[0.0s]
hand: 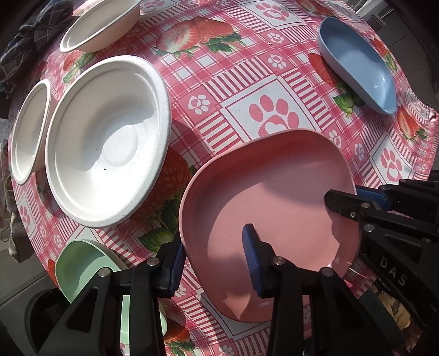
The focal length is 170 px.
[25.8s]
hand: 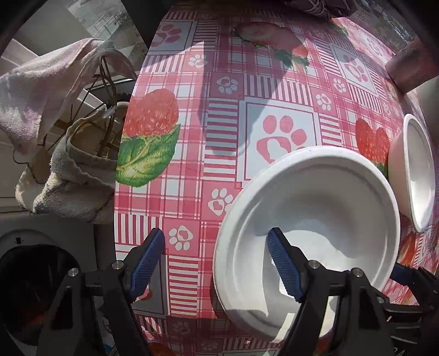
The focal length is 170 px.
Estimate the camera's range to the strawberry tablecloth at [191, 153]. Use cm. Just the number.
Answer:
12.4
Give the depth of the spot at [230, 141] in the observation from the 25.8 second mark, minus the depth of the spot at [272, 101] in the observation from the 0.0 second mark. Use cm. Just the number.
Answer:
-3.6
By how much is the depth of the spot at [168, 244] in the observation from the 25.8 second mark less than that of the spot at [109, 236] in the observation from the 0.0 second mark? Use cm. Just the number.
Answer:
5.6
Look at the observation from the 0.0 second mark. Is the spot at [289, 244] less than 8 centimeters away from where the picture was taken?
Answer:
nope
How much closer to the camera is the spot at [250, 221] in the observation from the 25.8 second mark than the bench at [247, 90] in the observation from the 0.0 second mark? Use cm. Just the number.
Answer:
6.9
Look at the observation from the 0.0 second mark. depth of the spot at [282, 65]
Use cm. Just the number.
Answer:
15.7
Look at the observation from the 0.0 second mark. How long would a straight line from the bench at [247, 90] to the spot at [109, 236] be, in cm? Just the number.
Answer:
23.8
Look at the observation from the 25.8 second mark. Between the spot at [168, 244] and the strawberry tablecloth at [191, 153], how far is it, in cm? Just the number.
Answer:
7.1
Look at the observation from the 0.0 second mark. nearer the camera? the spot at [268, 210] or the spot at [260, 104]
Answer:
spot at [268, 210]
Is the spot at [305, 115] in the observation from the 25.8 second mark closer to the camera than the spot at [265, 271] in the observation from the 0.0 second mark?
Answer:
nope
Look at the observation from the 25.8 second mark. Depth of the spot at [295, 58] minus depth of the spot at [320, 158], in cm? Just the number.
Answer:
4.6
